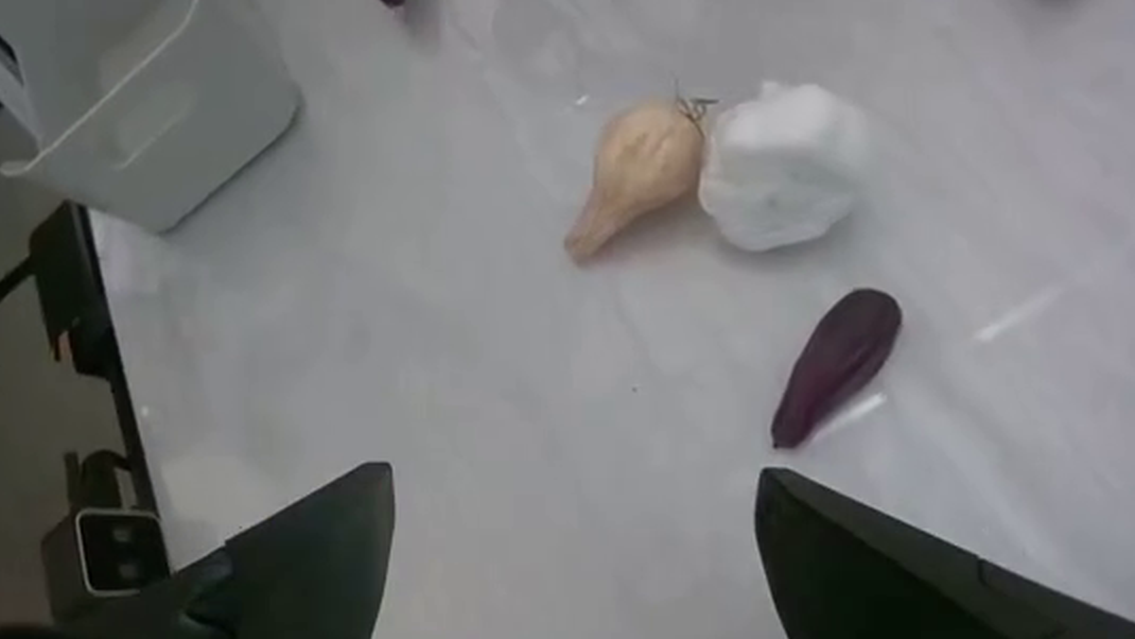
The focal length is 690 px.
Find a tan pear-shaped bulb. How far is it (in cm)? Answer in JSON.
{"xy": [637, 175], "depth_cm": 25.6}
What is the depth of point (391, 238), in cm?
33.6
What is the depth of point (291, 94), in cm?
37.6
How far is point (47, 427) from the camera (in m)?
1.69
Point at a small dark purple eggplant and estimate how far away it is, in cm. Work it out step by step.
Location: (836, 366)
Edge pixels: (773, 421), (895, 299)
Size in the image = √((895 − 773)² + (421 − 299)²) = 173 px
Physical size ≈ 5.6 cm
Distance = focal length × physical size ÷ size in the image = 690 × 5.6 ÷ 173 = 22.3 cm
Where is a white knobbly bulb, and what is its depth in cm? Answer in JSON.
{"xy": [781, 164], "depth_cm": 22.0}
